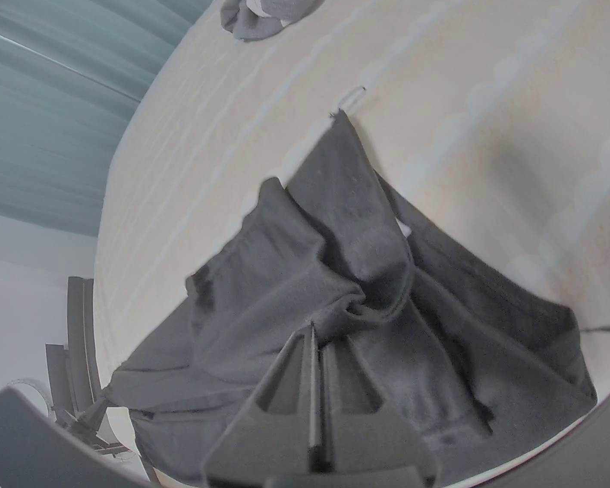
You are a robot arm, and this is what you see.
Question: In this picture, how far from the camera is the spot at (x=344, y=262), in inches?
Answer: 4.8 inches

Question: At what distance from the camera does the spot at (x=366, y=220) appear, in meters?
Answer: 0.115 meters

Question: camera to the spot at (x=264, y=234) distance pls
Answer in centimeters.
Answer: 16.1 centimeters

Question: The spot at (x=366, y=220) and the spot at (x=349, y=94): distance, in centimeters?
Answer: 10.1 centimeters

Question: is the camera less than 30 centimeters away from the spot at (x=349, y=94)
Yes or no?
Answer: yes

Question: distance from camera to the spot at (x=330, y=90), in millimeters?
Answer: 151 millimeters

